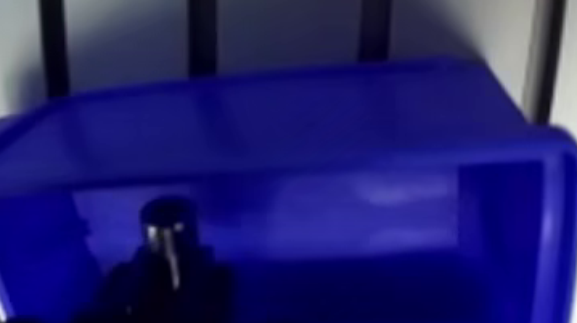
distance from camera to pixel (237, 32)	17.7cm
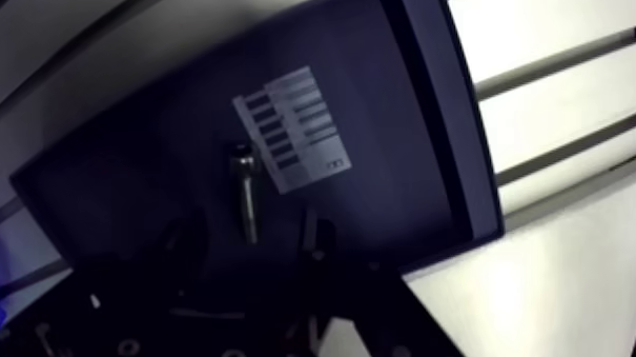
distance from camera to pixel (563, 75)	16.8cm
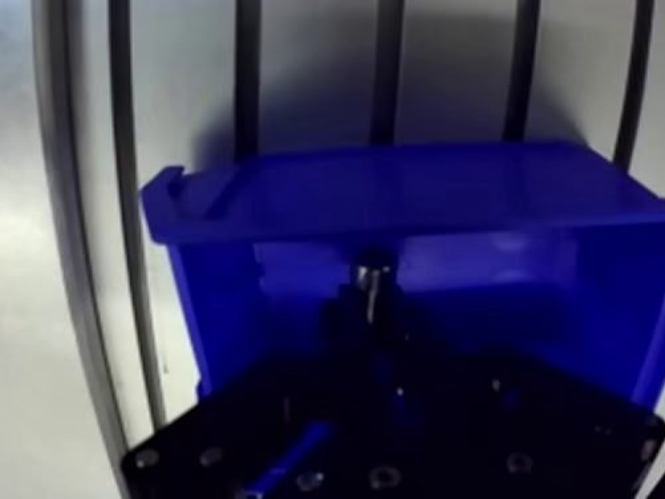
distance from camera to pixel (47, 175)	18.0cm
